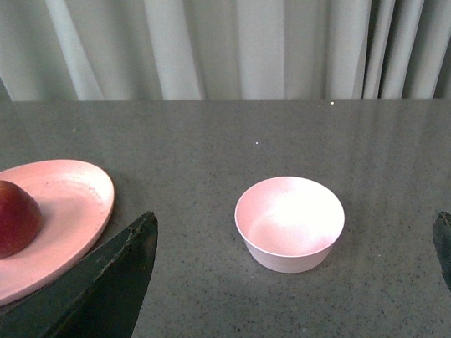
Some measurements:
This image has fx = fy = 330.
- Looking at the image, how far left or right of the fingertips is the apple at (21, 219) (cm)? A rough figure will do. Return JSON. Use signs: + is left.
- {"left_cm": 28}
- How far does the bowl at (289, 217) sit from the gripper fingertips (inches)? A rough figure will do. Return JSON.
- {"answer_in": 13}
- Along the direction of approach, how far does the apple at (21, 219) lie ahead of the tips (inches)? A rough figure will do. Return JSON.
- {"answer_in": 8}
